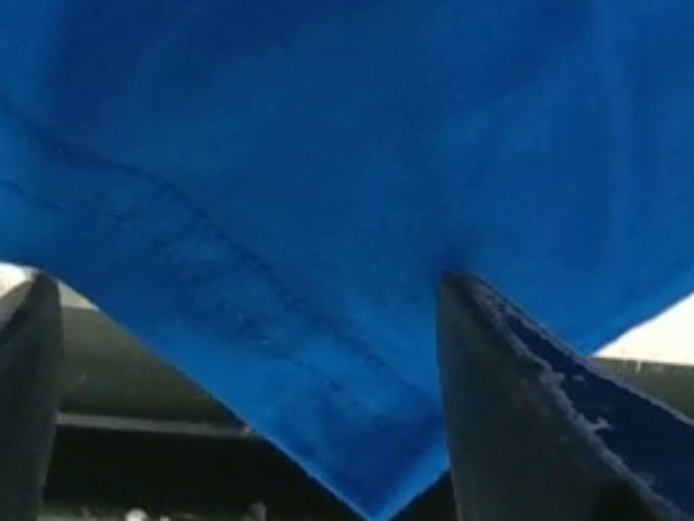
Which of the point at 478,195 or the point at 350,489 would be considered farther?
the point at 350,489

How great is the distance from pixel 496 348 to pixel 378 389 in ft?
0.146

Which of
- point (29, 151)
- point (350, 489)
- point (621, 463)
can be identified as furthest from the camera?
point (350, 489)

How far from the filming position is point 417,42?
12.3 cm

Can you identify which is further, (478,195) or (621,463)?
(478,195)

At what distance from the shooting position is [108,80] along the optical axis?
0.392 ft

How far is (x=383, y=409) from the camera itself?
160mm

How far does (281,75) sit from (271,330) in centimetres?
3.6

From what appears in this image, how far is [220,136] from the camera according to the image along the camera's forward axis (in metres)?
0.126

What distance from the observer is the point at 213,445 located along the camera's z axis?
0.174 meters

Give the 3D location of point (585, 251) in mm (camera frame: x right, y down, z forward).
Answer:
(31, -2, 150)

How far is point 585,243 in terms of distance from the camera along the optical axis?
0.490ft

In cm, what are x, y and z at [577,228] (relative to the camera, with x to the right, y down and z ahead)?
(3.0, -0.4, 14.6)

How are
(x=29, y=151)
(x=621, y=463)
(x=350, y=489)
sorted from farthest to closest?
(x=350, y=489), (x=29, y=151), (x=621, y=463)

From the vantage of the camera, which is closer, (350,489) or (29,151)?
(29,151)

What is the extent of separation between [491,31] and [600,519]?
61 millimetres

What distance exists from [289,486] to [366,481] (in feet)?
0.061

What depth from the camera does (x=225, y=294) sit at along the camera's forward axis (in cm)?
13.9

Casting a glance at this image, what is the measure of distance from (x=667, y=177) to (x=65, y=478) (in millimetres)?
99

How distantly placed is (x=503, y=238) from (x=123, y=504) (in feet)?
0.246

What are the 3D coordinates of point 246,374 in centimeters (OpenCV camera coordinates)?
(-1.4, 1.5, 14.7)

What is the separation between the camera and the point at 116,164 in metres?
0.126

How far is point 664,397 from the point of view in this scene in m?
0.176
